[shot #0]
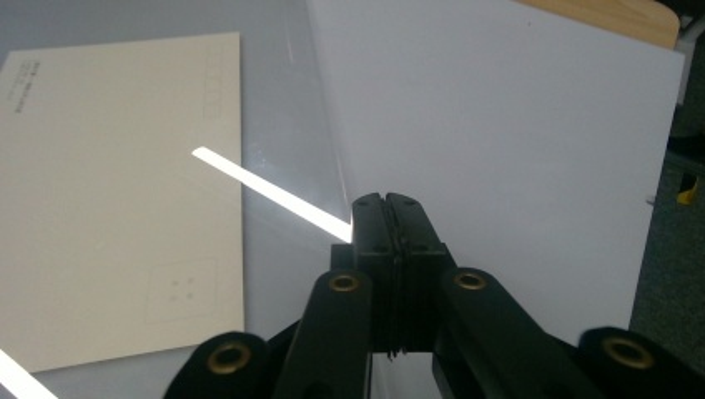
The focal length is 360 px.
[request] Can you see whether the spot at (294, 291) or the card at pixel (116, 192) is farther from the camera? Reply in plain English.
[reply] The more distant is the card at pixel (116, 192).
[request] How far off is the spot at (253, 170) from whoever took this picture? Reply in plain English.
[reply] That's 17.9 cm.
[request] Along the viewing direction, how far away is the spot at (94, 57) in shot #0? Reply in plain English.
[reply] I'd say 21.9 cm.
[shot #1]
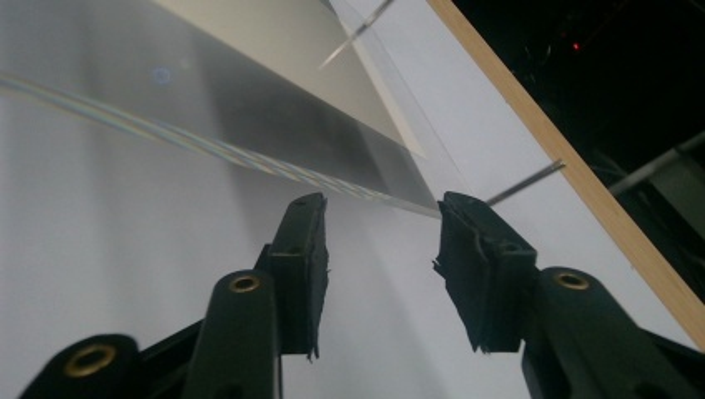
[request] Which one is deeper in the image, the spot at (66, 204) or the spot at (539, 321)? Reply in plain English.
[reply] Probably the spot at (66, 204).
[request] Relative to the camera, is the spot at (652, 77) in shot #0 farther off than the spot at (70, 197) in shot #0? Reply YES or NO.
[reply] YES.
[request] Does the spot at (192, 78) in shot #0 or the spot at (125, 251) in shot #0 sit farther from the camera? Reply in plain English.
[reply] Probably the spot at (192, 78) in shot #0.
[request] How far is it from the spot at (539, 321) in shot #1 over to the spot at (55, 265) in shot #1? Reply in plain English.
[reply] It's about 18.8 cm.
